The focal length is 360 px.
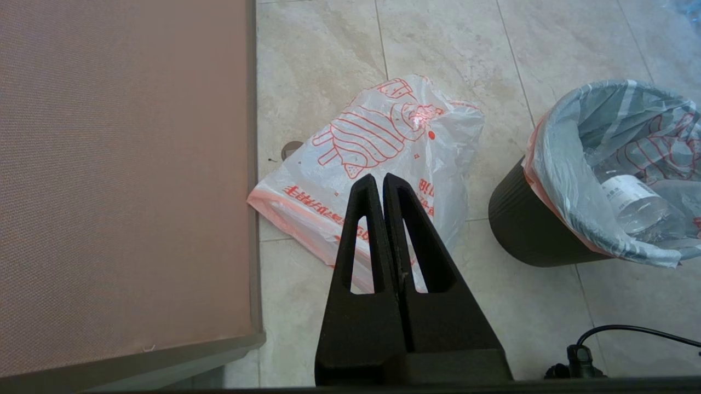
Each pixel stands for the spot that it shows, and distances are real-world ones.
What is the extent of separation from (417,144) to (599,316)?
49.3 centimetres

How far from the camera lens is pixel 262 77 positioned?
35.57 inches

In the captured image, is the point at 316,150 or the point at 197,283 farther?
the point at 316,150

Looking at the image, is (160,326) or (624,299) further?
(624,299)

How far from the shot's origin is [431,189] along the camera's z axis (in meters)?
0.639

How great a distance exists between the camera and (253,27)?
930 millimetres

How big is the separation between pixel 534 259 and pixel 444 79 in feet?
1.636

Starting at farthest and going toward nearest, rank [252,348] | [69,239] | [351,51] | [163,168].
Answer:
[351,51], [252,348], [163,168], [69,239]

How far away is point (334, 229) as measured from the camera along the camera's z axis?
0.631m

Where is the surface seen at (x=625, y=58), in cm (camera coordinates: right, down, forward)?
(73.5, -37.7, 95.8)

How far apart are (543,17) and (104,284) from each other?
1.192m

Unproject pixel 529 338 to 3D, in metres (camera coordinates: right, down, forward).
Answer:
(0.336, 0.264, 0.674)

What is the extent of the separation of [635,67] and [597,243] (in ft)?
2.611

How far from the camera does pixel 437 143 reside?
65.4 cm

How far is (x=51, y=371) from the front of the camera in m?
0.266

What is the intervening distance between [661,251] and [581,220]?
9.3 cm

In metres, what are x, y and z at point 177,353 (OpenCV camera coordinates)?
(-0.202, 0.179, 0.412)

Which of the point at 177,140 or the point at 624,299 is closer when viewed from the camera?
the point at 177,140

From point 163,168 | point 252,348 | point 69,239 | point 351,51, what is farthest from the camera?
point 351,51

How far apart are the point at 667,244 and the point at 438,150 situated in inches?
13.70

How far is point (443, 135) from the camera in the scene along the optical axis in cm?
66.8

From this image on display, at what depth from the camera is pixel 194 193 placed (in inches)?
19.21

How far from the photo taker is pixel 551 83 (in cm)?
91.9
